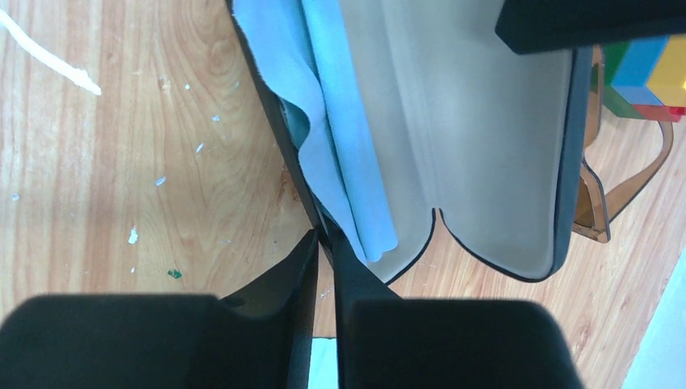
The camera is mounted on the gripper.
Work out how far the spot at pixel <176, 173> is from the camera's viewpoint.
A. 21.8 cm B. 14.6 cm

B.

Is it the case that the spot at pixel <437, 72> is closer to the camera than the spot at pixel <645, 345>?
A. No B. Yes

B.

Please compare the spot at pixel <20, 311> and the spot at pixel <327, 70> and say which is nearer to the camera.
A. the spot at pixel <20, 311> B. the spot at pixel <327, 70>

A.

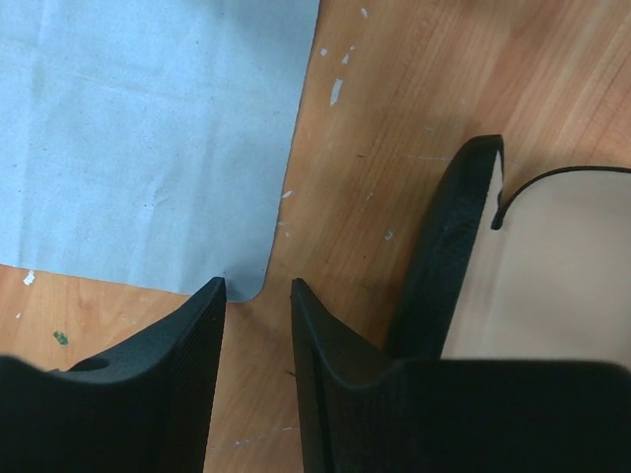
Work out how far the spot at pixel <472, 323> is from the camera's viewpoint.
A. 28.4 cm B. 17.1 cm C. 47.0 cm D. 77.8 cm

B.

Is it the case that the spot at pixel <185, 326> is closer to the camera than the spot at pixel <58, 311>?
A. Yes B. No

A.

Please compare the spot at pixel <201, 368> and the spot at pixel <125, 205> and say which is nearer to the camera.
A. the spot at pixel <125, 205> B. the spot at pixel <201, 368>

B.

